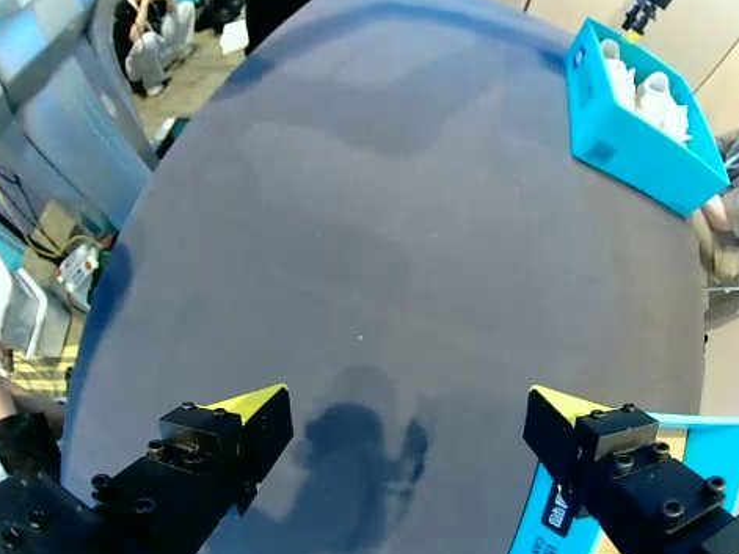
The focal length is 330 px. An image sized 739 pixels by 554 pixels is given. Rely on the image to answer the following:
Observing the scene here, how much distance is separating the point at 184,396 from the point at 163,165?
35.2 cm

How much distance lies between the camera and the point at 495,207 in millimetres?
417

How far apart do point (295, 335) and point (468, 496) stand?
26.9 cm

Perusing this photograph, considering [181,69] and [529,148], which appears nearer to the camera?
[529,148]

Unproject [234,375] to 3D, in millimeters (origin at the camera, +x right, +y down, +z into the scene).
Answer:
(-156, 112, 345)

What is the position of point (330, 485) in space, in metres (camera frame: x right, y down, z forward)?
(-0.049, 0.226, 0.308)

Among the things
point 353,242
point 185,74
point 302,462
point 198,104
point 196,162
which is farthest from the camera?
point 185,74

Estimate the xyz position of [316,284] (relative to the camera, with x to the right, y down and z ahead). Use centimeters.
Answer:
(-6.2, 0.9, 38.1)

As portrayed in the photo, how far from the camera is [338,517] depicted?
0.967ft

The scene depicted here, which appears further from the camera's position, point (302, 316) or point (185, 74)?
point (185, 74)

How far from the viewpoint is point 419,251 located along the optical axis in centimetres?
39.4

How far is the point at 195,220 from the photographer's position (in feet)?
1.339

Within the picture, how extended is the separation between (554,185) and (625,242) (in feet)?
0.494

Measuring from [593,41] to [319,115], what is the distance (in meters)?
0.536

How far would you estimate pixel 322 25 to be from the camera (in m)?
0.567

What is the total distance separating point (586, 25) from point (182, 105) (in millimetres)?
1895

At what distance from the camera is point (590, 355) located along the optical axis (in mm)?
350

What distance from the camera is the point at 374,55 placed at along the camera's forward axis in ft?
1.722

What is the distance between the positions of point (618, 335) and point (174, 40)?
8.520 ft

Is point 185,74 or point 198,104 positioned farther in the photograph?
point 185,74

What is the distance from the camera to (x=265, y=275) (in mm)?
384

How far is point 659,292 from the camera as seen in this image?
377 mm

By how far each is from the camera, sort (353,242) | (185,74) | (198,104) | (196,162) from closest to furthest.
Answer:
(353,242) < (196,162) < (198,104) < (185,74)
